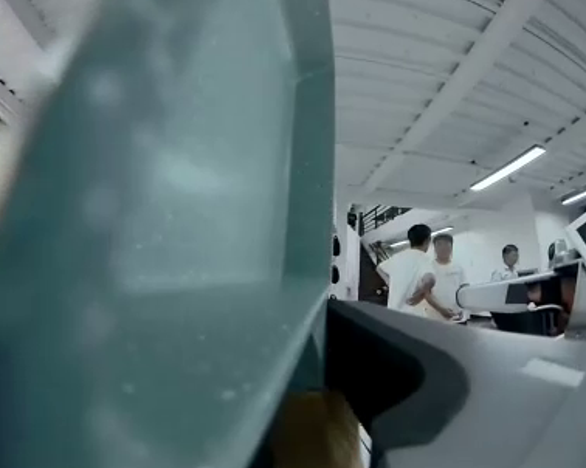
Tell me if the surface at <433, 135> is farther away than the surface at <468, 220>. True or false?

false

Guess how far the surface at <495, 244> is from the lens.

4.32 metres

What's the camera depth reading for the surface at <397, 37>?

1.30 metres

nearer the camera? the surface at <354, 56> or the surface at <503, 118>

the surface at <354, 56>

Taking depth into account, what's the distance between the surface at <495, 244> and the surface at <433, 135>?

3.68 metres

